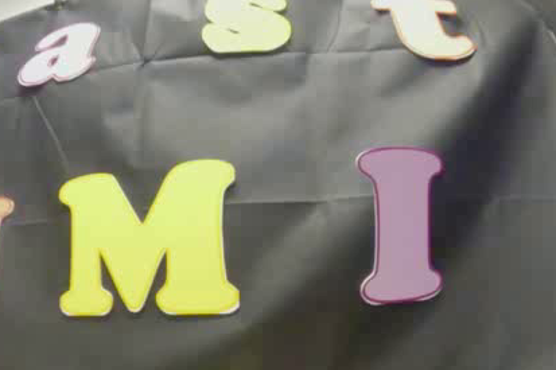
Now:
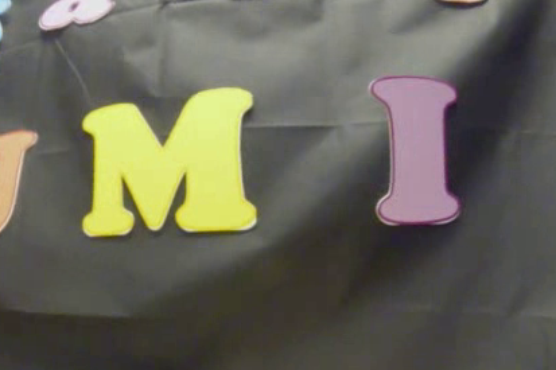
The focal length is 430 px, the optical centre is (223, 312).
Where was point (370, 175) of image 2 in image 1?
[354, 253]
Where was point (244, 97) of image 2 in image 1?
[226, 171]
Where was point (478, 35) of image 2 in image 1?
[463, 96]
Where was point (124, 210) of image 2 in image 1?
[103, 290]
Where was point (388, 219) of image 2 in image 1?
[372, 299]
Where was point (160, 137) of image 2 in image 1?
[140, 212]
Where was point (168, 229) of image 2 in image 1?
[149, 311]
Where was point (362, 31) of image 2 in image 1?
[347, 95]
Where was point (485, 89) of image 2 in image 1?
[469, 155]
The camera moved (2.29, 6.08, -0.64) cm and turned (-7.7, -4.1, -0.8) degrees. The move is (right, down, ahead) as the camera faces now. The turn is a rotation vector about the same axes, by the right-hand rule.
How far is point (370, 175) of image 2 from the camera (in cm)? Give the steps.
Match in image 1: (354, 253)
Lens distortion: too large to triangulate
Depth ≈ 66.9 cm
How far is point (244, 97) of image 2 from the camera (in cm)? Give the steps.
Match in image 1: (226, 171)
Lens distortion: too large to triangulate
Depth ≈ 71.3 cm
